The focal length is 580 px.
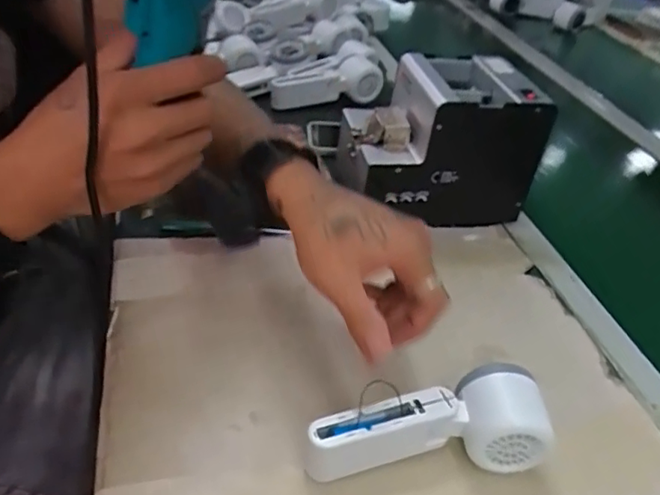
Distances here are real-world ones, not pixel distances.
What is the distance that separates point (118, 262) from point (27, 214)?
12.8 centimetres

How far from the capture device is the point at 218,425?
0.40 metres

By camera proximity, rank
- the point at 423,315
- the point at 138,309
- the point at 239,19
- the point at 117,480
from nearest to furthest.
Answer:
the point at 117,480 < the point at 423,315 < the point at 138,309 < the point at 239,19

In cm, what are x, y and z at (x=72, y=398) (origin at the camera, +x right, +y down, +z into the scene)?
(-24.6, 14.4, 55.1)

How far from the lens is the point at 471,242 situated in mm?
587

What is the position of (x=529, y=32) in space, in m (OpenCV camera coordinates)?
(0.460, -0.496, 1.331)

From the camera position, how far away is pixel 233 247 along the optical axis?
540 millimetres

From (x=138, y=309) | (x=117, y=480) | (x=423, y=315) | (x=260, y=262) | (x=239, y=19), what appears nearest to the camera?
(x=117, y=480)

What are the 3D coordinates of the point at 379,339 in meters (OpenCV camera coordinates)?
(0.031, 0.058, 0.365)

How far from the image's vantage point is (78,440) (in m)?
0.54

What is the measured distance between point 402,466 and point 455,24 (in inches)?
48.79

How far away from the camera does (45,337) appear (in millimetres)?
565

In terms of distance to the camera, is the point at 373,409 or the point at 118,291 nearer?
the point at 373,409

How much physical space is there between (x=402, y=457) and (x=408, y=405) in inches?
1.52

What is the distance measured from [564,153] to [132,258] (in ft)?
5.05

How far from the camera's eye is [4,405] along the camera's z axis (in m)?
0.52

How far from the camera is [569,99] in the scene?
5.343 ft

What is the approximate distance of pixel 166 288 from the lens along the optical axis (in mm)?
482

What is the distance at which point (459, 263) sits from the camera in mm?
550

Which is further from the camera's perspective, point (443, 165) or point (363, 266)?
point (443, 165)

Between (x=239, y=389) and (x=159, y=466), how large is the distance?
0.08 meters

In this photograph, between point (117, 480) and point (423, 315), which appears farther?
point (423, 315)

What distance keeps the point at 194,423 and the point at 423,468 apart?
15.8 centimetres
